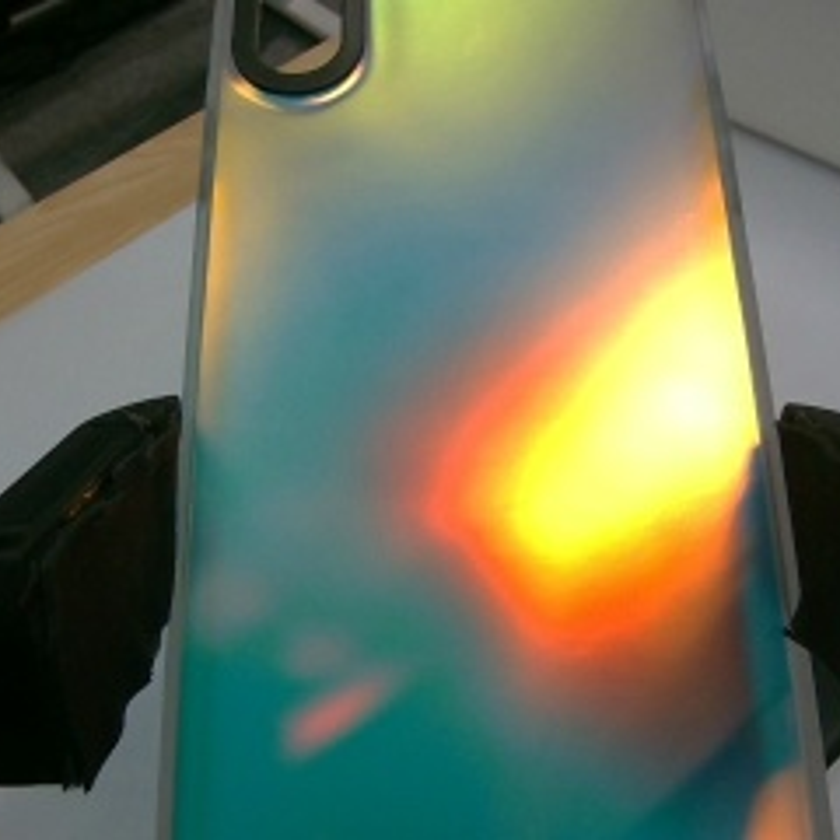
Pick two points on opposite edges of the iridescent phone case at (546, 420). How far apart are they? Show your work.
True size ≈ 6.4 cm
Edge pixels: (190, 420), (764, 420)
Size in the image = 764 − 190 = 574 px
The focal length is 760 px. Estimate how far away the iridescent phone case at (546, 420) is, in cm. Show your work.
Depth = focal length × true size ÷ size in the image = 760 × 6.4 ÷ 574 = 8.5 cm
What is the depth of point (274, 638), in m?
0.079
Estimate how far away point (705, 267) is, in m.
0.089
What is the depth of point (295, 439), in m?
0.085
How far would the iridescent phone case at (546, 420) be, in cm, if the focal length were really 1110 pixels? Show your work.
Depth = focal length × true size ÷ size in the image = 1110 × 6.4 ÷ 574 = 12.4 cm
